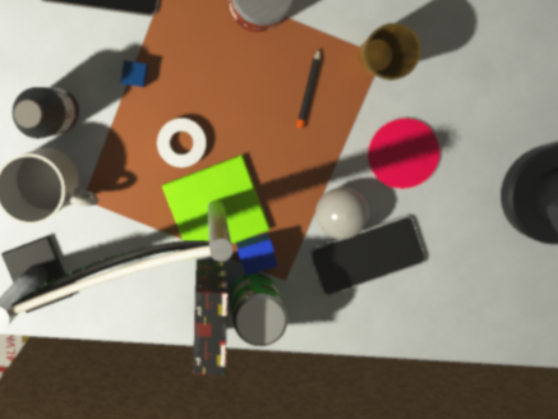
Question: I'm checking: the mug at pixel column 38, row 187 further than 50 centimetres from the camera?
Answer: Yes.

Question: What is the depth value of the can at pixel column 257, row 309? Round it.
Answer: Roughly 94 centimetres.

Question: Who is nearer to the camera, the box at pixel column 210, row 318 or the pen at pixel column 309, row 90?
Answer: The closer one is the box.

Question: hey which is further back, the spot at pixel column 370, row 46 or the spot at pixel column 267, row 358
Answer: The more distant is the spot at pixel column 267, row 358.

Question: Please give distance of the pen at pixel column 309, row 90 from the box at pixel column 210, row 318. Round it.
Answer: Straight line: 33 centimetres.

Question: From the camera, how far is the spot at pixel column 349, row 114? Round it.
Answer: The camera is 104 centimetres from the spot at pixel column 349, row 114.

